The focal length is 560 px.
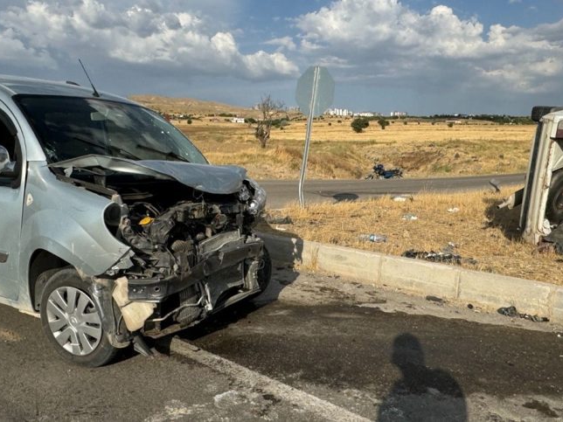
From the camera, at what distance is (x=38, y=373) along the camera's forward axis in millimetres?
3944

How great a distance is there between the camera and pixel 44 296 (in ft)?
13.5

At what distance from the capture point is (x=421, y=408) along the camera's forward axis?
349 centimetres

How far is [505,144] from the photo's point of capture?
4732 centimetres

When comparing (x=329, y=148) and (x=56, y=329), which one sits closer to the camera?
(x=56, y=329)

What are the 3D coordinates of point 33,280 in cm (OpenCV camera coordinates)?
(-184, 51, 423)

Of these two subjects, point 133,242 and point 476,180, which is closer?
point 133,242

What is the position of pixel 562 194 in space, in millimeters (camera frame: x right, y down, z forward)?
(3974, -235, 7687)

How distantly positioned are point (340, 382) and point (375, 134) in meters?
67.9

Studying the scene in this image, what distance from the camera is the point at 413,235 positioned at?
878cm

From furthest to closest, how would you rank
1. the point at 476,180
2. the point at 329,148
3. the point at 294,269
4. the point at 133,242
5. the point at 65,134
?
the point at 329,148, the point at 476,180, the point at 294,269, the point at 65,134, the point at 133,242

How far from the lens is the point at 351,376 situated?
3949mm

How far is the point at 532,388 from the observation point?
151 inches

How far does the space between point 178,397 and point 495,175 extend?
31.9 m

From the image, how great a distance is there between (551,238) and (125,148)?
5744 millimetres

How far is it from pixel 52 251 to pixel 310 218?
21.3 ft

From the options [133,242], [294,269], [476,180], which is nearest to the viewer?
[133,242]

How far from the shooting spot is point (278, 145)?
113 feet

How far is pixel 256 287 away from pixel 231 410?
4.86 ft

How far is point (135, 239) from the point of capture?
3.73 meters

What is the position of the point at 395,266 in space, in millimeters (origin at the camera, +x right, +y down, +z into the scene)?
(1313, 643, 6343)

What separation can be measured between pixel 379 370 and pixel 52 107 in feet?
11.1

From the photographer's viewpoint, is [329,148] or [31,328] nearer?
[31,328]
